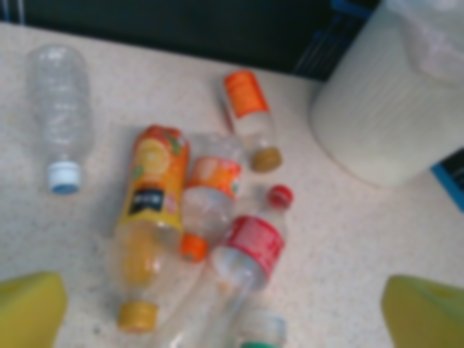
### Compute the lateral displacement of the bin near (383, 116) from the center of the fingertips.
22.0cm right or so.

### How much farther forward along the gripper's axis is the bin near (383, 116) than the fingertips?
Roughly 36.4cm.

